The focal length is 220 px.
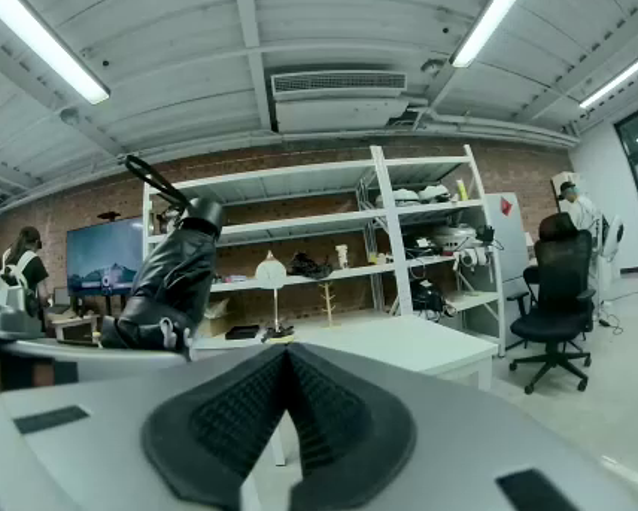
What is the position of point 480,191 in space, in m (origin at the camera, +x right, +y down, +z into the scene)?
(1.473, -0.547, 1.785)

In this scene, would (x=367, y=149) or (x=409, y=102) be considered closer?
(x=409, y=102)

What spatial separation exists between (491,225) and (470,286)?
673mm

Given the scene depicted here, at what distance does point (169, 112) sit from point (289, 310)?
95.61 inches

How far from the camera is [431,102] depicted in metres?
2.057

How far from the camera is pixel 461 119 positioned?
213.0 cm

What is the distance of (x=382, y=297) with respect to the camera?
217.2 centimetres

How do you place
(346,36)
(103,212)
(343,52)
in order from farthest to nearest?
(103,212)
(343,52)
(346,36)

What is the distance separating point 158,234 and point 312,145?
1811 mm

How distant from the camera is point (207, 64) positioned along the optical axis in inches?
54.35

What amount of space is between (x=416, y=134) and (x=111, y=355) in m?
3.133

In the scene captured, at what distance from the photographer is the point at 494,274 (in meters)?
1.775

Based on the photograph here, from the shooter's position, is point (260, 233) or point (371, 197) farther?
point (371, 197)

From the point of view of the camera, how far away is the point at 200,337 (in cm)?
153.4

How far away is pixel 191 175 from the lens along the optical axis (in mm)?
2143

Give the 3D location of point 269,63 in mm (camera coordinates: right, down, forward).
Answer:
(-399, -1679, 1534)

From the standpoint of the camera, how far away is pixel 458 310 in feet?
5.472

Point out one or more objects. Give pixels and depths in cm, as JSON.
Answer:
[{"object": "wall screen", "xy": [105, 261], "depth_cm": 153.6}]
